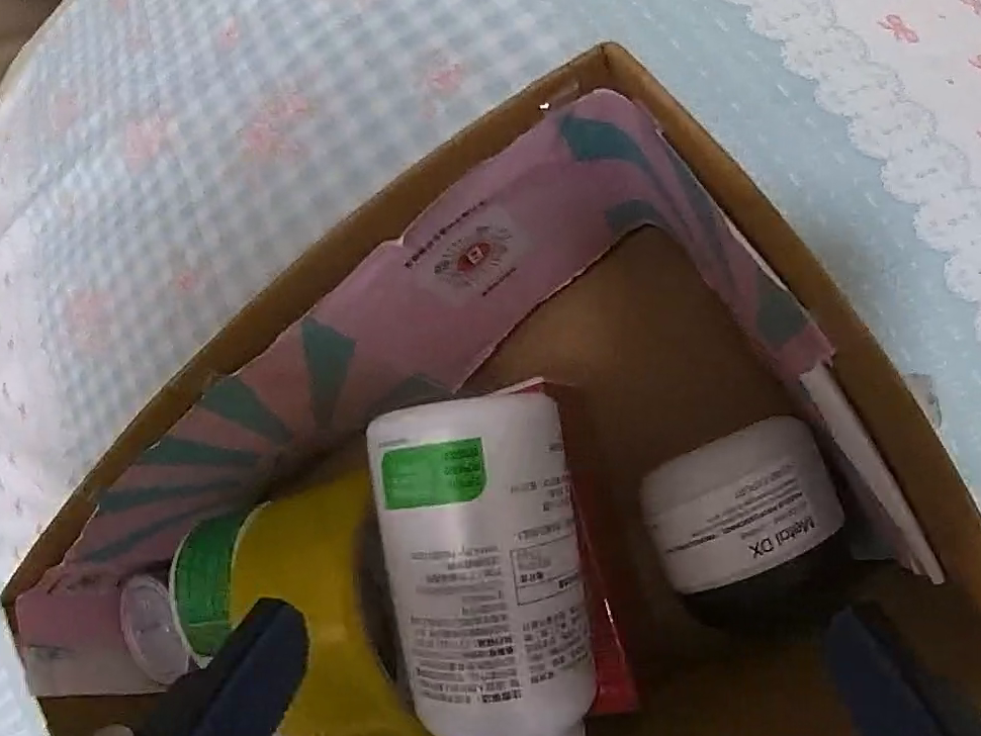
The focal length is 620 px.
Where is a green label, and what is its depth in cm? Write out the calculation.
Position in the image: (434, 473)
Edges: (430, 445), (437, 505)
Span in the image = √((437 - 430)² + (505 - 445)²) = 60 px
True span ≈ 1.3 cm
Depth = focal length × true span / span in the image = 620 × 1.3 / 60 = 13.4 cm
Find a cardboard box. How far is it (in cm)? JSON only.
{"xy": [879, 390], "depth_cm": 10.6}
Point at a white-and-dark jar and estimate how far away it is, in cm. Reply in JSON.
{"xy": [749, 521], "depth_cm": 15.2}
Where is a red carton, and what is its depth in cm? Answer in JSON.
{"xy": [608, 602], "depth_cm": 17.6}
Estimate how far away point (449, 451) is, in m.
0.135
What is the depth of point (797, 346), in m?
0.131
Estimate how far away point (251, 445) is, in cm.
19.3
